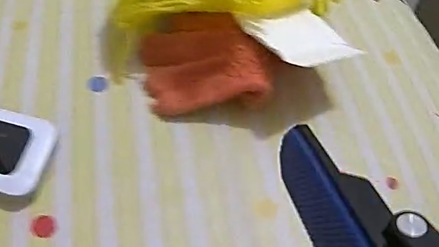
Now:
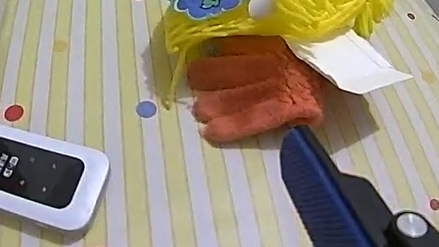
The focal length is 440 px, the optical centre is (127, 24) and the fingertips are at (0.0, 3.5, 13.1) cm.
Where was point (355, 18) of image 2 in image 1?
out of view
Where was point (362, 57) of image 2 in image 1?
[316, 34]
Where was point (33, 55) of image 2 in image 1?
out of view
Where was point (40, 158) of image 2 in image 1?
out of view
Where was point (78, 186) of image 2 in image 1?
[24, 153]
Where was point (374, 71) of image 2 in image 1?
[326, 47]
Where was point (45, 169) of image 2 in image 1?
out of view
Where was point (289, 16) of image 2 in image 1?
out of view
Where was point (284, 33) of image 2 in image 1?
[232, 9]
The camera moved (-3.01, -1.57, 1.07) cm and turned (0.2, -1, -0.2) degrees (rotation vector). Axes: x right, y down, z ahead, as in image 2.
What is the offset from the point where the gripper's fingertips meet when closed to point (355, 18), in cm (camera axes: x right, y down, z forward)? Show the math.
Same point in image 1: out of view, so can't triangulate
Depth ~ 32.2 cm
Right of the camera ~ 18.4 cm
Down from the camera ~ -0.5 cm
Offset = (right, down, depth) - fingertips = (18.4, -0.5, 32.2) - (0.0, 3.5, 13.1) = (18.4, -4.0, 19.1) cm
Would closing now pinch that exact spot? no
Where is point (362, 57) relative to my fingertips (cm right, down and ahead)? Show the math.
Same point in image 1: (316, 34)
Lens distortion: too large to triangulate
Depth ~ 29.9 cm
Right of the camera ~ 17.8 cm
Down from the camera ~ 2.5 cm
Offset = (right, down, depth) - fingertips = (17.8, 2.5, 29.9) - (0.0, 3.5, 13.1) = (17.8, -1.0, 16.8) cm
Would closing now pinch that exact spot? no
